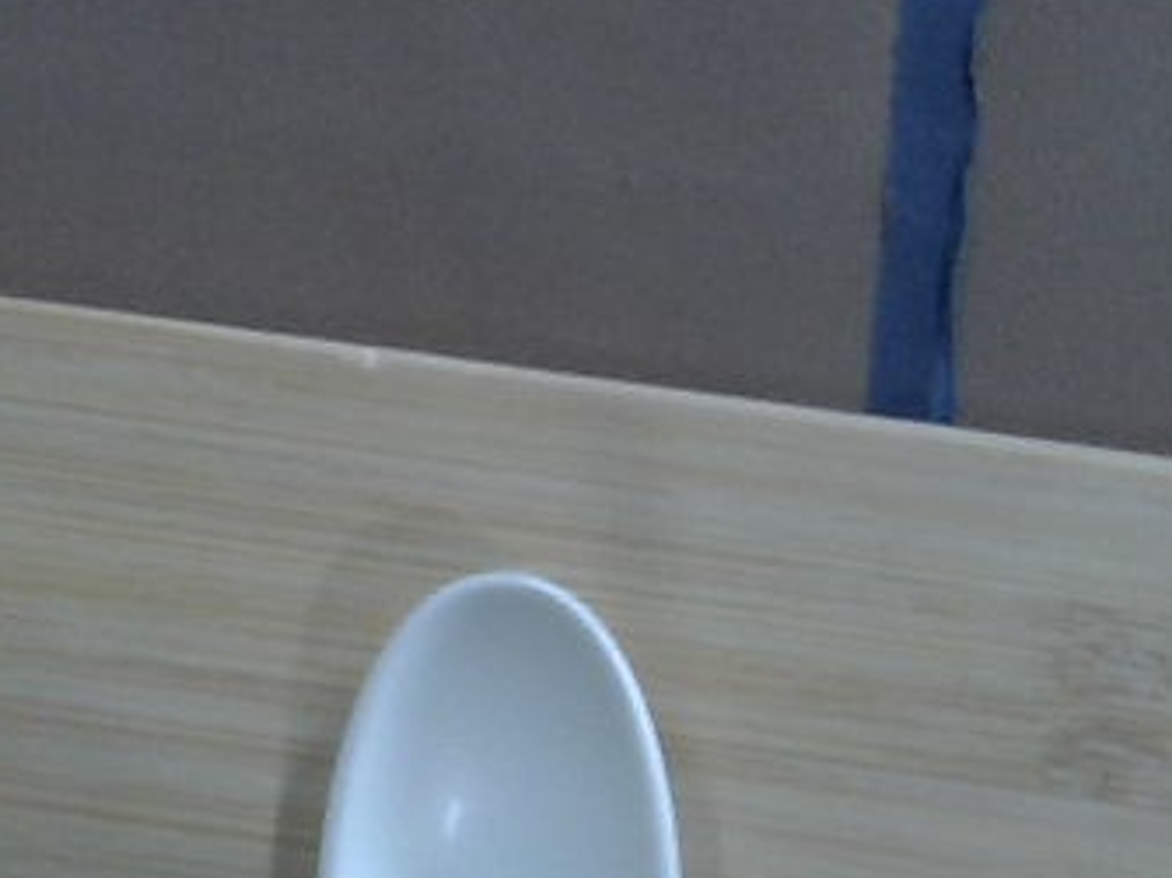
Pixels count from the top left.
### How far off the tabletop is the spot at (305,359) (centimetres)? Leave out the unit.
0.0

